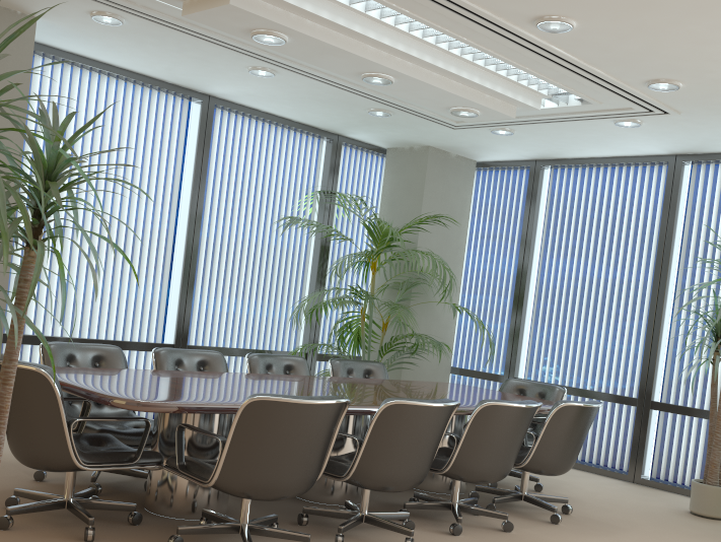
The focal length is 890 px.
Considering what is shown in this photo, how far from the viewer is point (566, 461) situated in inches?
241

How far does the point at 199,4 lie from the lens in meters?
5.14

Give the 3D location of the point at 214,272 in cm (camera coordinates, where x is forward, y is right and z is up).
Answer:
(840, -137, -2)

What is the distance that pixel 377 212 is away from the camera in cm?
990

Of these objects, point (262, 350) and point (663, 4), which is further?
point (262, 350)

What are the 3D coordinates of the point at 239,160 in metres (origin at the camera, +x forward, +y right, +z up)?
(8.53, -1.14, 1.03)

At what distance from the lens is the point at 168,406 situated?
4296mm

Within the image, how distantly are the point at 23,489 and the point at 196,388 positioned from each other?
1068mm

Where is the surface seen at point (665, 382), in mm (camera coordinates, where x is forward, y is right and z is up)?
(8215, 2807, -1024)

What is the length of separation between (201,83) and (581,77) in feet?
10.7

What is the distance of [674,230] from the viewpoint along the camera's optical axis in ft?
27.1

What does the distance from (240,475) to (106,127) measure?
427cm

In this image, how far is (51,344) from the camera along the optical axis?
5.67 meters

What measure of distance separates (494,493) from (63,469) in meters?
3.28

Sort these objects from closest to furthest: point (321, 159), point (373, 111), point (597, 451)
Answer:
1. point (373, 111)
2. point (597, 451)
3. point (321, 159)

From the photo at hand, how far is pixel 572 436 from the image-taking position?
6.08 metres

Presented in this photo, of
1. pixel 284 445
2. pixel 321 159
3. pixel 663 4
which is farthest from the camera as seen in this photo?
pixel 321 159

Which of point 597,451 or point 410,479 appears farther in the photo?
point 597,451

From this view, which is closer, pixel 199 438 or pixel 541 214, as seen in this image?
pixel 199 438

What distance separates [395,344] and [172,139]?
275cm

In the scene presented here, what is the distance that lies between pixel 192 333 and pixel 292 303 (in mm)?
1281

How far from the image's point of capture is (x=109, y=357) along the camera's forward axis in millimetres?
5983

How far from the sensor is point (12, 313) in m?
2.38
